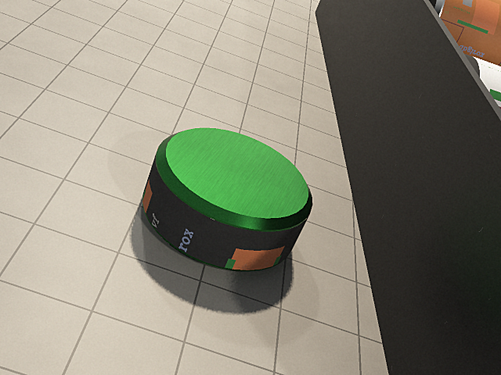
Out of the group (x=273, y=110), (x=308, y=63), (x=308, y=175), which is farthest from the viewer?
(x=308, y=63)

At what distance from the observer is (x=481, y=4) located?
0.526 meters

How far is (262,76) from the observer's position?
0.547 meters

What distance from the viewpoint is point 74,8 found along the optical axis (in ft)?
1.728

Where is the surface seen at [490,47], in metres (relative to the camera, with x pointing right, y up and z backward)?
(0.188, 0.110, -0.529)

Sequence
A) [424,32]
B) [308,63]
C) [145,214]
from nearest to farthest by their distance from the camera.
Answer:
[145,214], [424,32], [308,63]

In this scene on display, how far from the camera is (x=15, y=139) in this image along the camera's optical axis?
1.187 feet

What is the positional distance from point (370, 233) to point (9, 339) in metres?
0.209

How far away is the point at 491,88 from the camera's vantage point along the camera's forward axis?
0.490m

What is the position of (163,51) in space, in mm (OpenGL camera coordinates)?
(-67, 105, -520)

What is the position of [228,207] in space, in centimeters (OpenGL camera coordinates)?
(-1.0, -0.9, -31.6)

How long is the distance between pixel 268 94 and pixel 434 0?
14.9cm

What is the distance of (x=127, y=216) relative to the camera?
342mm

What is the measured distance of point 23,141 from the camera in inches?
14.29

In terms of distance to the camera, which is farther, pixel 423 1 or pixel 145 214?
pixel 423 1

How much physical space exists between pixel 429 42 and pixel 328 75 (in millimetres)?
212

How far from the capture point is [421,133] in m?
0.359

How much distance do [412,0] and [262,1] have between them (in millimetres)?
293

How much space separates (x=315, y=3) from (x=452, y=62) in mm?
445

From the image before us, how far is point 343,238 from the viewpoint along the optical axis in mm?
393

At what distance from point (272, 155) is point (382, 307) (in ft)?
0.327

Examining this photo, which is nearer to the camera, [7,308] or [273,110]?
[7,308]

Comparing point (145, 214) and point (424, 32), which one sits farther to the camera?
point (424, 32)
